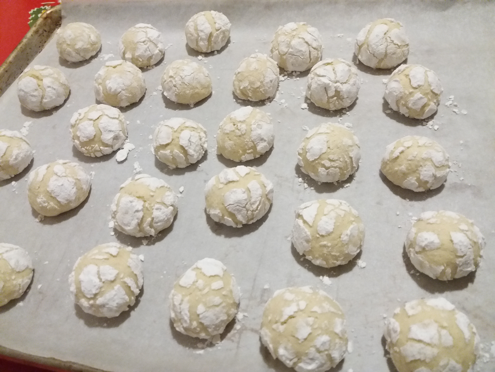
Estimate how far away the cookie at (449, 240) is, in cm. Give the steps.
Opposite edges: (404, 243), (485, 243)
Actual size ≈ 4.5 cm
Size in pixels = 485 - 404 = 81 px
Focal length ≈ 400 px
Distance from the camera = focal length * actual size / size in pixels = 400 * 4.5 / 81 = 22.2 cm
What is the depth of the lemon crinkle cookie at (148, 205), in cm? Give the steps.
Opposite edges: (111, 207), (177, 207)
Actual size ≈ 4.5 cm
Size in pixels = 177 - 111 = 66 px
Distance from the camera = focal length * actual size / size in pixels = 400 * 4.5 / 66 = 27.3 cm
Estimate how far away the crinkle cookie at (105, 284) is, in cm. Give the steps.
Opposite edges: (109, 242), (109, 317)
Actual size ≈ 4.4 cm
Size in pixels = 317 - 242 = 75 px
Distance from the camera = focal length * actual size / size in pixels = 400 * 4.4 / 75 = 23.5 cm
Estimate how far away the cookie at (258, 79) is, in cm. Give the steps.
Opposite edges: (256, 52), (256, 101)
Actual size ≈ 4.1 cm
Size in pixels = 101 - 52 = 49 px
Distance from the camera = focal length * actual size / size in pixels = 400 * 4.1 / 49 = 33.5 cm
